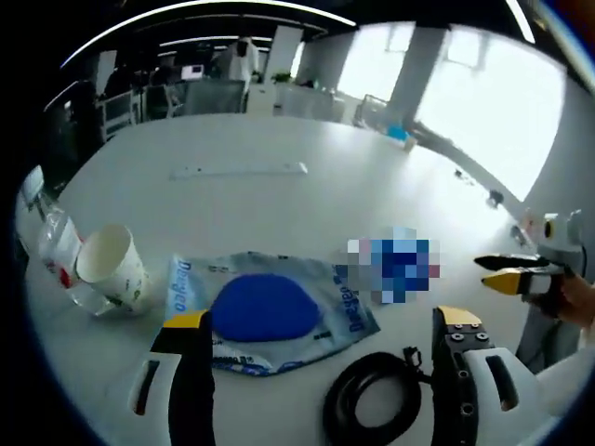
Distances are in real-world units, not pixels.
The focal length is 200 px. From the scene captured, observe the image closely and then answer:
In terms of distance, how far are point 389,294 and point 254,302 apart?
16.8cm

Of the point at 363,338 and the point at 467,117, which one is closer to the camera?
the point at 363,338

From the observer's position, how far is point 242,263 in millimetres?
207

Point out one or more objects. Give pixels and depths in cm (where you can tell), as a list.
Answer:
- white paper cup [112, 268]
- wide white desk [280, 200]: 33.0 cm
- clear plastic pouch [271, 311]
- clear plastic bottle [56, 247]
- long white strip [238, 171]: 37.1 cm
- coiled black cable [373, 395]

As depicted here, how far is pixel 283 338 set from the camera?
0.538 feet

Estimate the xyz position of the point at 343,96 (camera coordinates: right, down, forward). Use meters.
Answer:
(0.554, -2.671, 3.335)

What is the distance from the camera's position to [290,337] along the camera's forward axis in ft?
0.546

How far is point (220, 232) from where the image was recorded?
0.247 m

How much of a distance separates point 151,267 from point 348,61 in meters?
4.680

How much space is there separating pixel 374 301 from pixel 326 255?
8.8 cm

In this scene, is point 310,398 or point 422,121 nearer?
point 310,398

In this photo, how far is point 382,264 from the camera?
0.263 meters

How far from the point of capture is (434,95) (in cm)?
174.6

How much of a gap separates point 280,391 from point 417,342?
0.554 ft

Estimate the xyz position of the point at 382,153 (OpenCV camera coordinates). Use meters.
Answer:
(0.265, -0.296, 0.718)

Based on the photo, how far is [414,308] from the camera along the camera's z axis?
0.749 ft

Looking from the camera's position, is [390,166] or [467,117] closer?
[390,166]

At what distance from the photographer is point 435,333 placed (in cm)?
8.5
